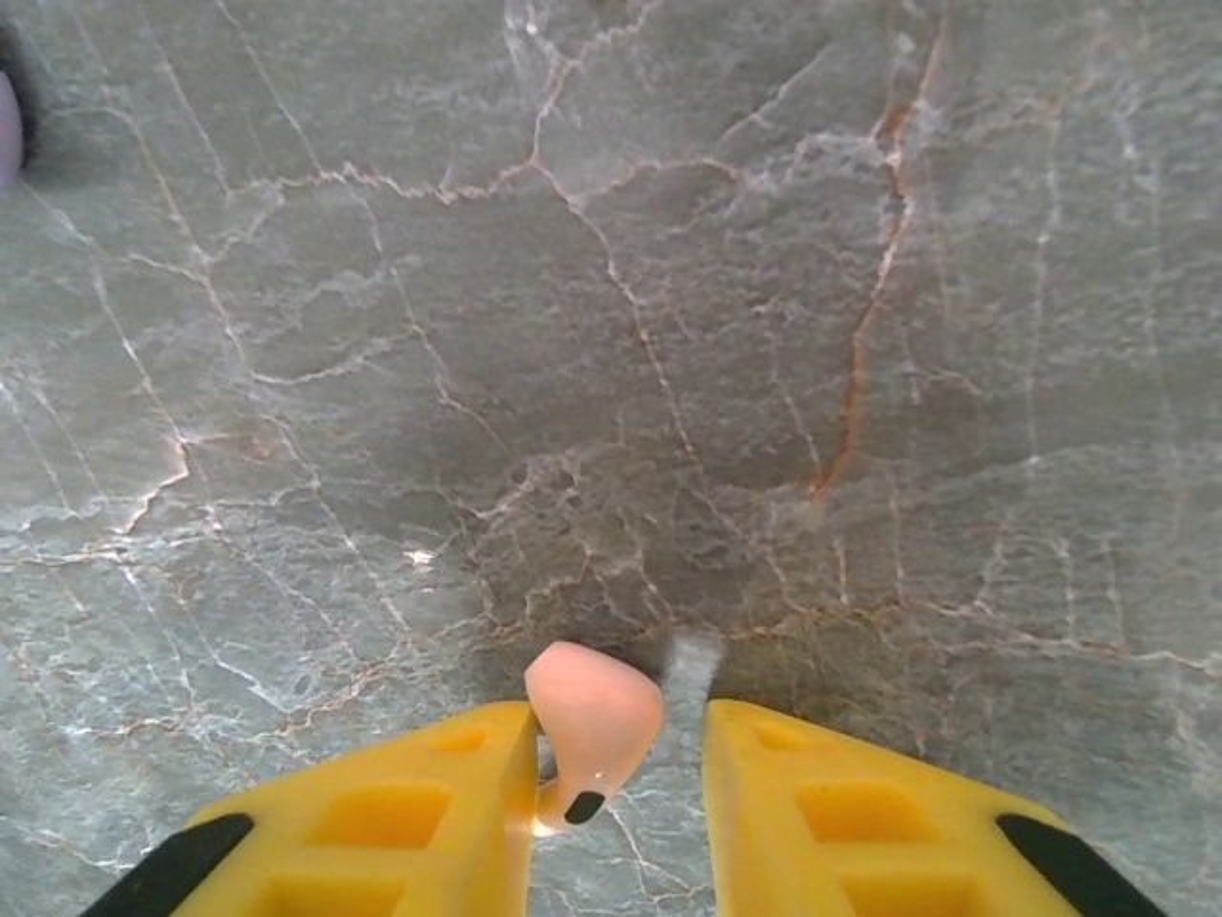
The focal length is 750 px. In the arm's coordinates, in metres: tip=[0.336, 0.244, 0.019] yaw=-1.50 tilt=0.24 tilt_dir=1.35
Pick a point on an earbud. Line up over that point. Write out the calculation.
Earbud: at (596, 705)
Where the gripper would land: (621, 733)
Gap right in the image ≈ -0.001 m
Gap up in the image ≈ 0.008 m
Image right, in the arm's axes = (cos(yaw), sin(yaw)) = (cos(-1.50), sin(-1.50)) = (0.071, -0.997)
Image up, in the arm's axes = (-sin(yaw), cos(yaw)) = (0.997, 0.071)
Move = gap right * image right + gap up * image up = -0.001 * (0.071, -0.997) + 0.008 * (0.997, 0.071) = (0.008, 0.002) m
New position = tip + move = (0.336, 0.244) + (0.008, 0.002) = (0.344, 0.246) m
Distance to move = sqrt(0.008^2 + 0.002^2) = 0.008 m
Lined up already (within 0.02 m)? 0.008 < 0.02, so yes
